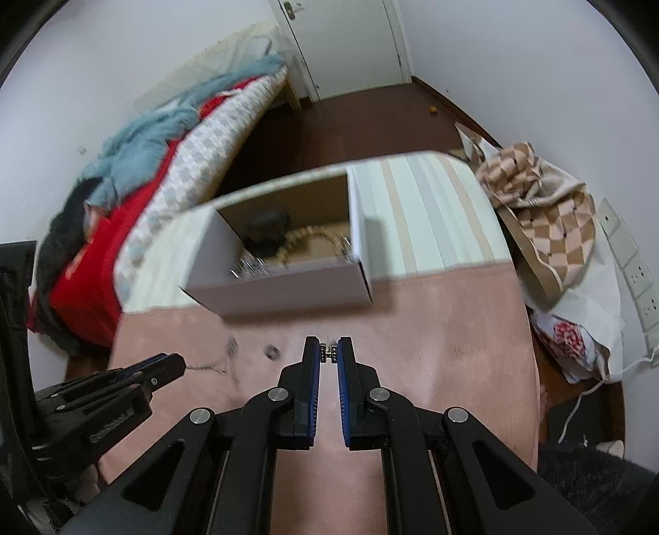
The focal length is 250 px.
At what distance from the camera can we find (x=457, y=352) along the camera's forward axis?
0.18 m

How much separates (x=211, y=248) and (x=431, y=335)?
0.25m

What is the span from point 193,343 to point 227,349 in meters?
0.06

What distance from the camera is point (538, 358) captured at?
0.47 meters

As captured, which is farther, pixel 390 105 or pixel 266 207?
pixel 390 105

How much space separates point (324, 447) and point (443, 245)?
220 millimetres

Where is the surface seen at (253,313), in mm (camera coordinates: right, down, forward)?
(-79, 36, 262)

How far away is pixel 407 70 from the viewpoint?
5.002 ft

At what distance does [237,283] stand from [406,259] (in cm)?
16.1

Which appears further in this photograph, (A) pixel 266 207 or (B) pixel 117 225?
(B) pixel 117 225

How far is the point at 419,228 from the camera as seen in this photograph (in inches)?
10.25

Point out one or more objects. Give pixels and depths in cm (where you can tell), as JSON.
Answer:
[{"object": "white cardboard box", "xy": [288, 295], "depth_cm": 22.4}, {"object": "checkered cloth", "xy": [547, 230]}]

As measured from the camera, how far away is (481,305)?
0.20 meters

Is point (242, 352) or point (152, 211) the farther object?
point (152, 211)

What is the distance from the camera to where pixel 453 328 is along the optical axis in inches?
7.71

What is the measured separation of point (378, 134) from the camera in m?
1.22

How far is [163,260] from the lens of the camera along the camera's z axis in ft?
1.25

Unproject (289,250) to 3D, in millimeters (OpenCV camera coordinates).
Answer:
(-44, -35, 295)
